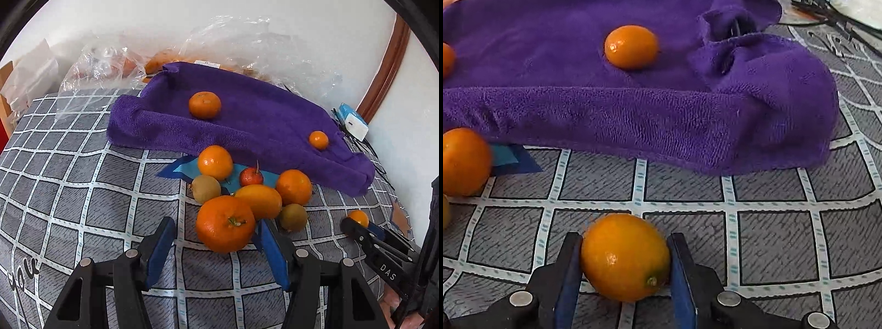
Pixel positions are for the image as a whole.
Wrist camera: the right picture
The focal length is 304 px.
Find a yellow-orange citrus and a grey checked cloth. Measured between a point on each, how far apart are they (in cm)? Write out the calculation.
Yellow-orange citrus: pixel (625, 256), depth ≈ 9.5 cm
Grey checked cloth: pixel (791, 248), depth ≈ 11.4 cm
Difference in the image plane ≈ 7.2 cm
Depth difference = 11.4 - 9.5 = 1.9 cm
Total distance = sqrt(difference in the image plane^2 + depth difference^2) = sqrt(7.2^2 + 1.9^2) = 7.4 cm
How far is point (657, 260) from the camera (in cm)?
9.7
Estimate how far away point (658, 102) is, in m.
0.134
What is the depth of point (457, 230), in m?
0.141
